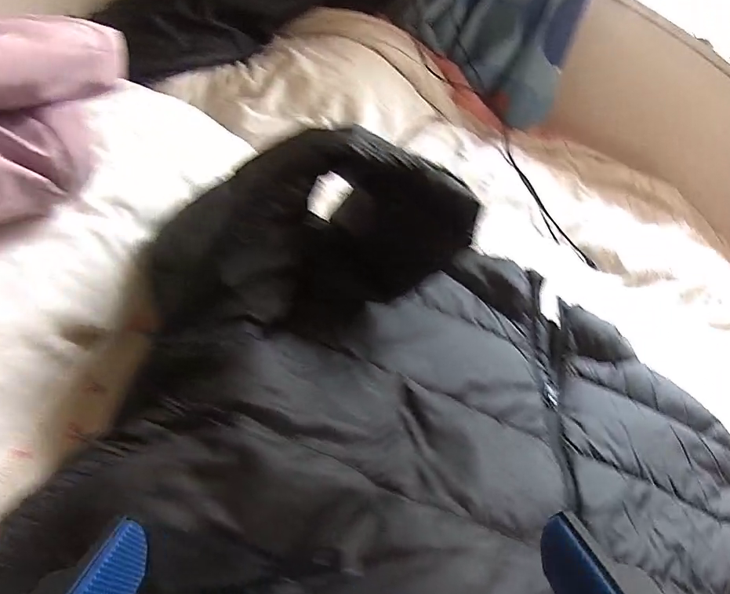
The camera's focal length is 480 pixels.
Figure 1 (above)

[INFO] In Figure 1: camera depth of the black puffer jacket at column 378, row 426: 24.4 cm.
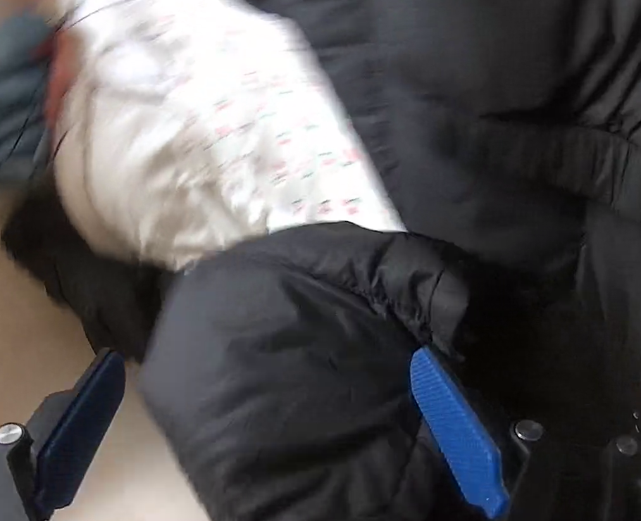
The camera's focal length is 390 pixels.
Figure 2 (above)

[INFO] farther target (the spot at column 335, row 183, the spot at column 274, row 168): The spot at column 274, row 168.
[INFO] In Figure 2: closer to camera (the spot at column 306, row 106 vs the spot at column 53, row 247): The spot at column 306, row 106.
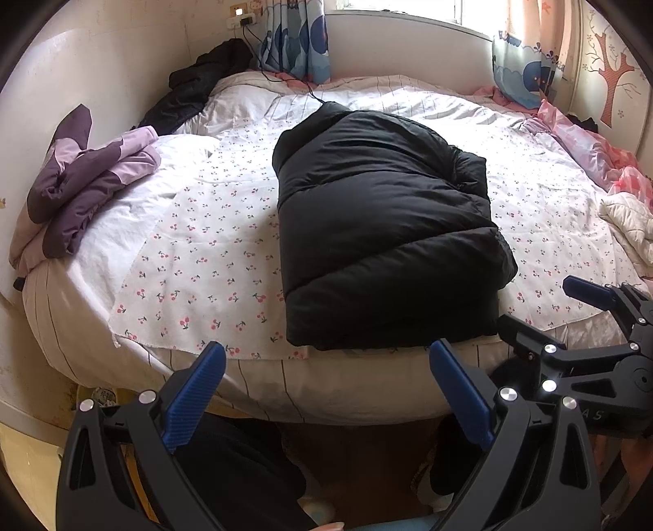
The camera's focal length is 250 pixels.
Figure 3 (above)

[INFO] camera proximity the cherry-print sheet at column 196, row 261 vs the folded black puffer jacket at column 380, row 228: The folded black puffer jacket.
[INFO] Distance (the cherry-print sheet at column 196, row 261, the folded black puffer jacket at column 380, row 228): 28.6 cm.
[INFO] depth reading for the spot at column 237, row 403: 28.0 cm.
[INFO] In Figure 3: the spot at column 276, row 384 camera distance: 26.2 cm.
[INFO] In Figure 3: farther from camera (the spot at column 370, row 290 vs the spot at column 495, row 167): The spot at column 495, row 167.
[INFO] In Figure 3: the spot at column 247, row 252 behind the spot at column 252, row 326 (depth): 7.6 cm.
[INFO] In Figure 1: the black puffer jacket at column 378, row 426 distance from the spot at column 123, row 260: 18.8 cm.
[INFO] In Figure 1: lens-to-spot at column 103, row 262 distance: 26.4 cm.
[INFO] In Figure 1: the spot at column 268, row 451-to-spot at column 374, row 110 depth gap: 48.8 cm.
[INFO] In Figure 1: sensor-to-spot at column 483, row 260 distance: 43.9 cm.
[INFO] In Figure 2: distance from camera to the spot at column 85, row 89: 52.7 cm.
